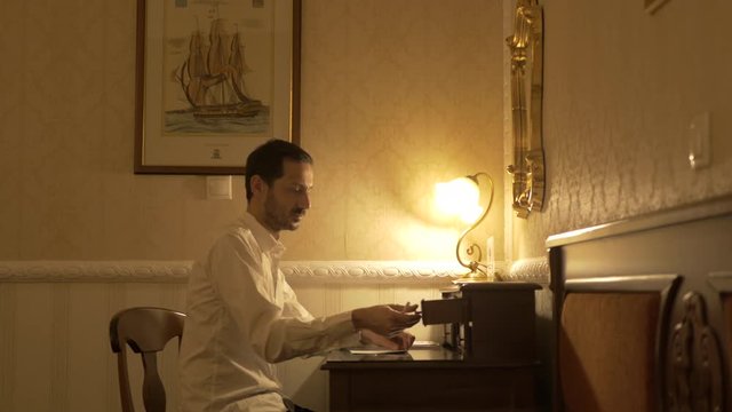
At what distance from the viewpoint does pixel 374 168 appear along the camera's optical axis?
3779 mm

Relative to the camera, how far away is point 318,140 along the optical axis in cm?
379

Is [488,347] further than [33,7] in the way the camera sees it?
No

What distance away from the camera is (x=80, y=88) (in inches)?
150

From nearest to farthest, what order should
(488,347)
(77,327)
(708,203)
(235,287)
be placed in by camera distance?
(708,203), (235,287), (488,347), (77,327)

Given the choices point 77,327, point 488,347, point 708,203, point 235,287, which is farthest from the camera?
point 77,327

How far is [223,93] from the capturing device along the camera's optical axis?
380 cm

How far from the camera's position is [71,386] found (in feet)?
12.1

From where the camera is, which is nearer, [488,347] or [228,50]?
[488,347]

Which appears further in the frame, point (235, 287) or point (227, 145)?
point (227, 145)

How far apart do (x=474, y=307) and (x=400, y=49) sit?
1.51 meters

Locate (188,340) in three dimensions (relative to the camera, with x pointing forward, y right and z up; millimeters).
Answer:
(2461, -521, -394)

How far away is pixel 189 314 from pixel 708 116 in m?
1.55

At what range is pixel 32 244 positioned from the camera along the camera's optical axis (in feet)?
12.2

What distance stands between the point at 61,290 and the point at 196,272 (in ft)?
4.84

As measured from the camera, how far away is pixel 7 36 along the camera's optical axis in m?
3.80

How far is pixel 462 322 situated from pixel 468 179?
3.16 ft

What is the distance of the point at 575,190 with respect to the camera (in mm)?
2547

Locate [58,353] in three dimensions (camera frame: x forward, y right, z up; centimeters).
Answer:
(369, -135, -65)

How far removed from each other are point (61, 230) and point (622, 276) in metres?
2.62

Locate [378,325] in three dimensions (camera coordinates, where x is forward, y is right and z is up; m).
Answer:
(2.24, 0.03, -0.32)

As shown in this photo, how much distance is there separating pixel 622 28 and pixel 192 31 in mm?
2229

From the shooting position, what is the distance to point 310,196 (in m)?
3.74
